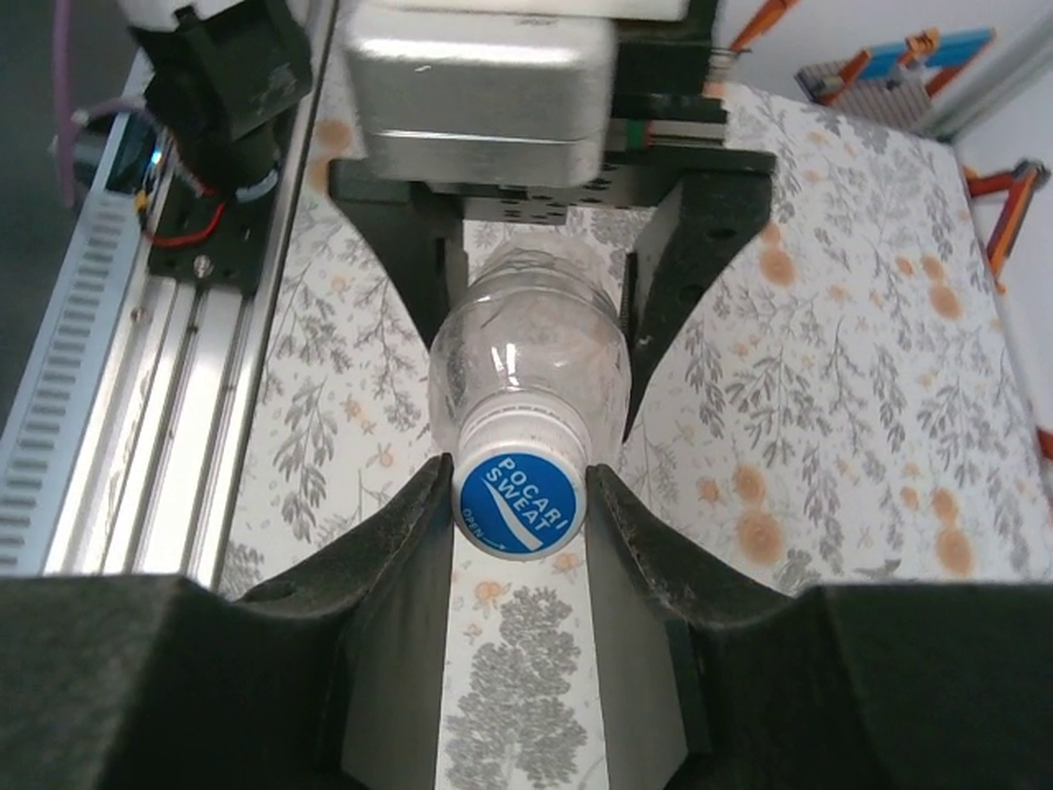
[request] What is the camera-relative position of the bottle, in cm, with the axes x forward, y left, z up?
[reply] (16.2, 0.0, 0.3)
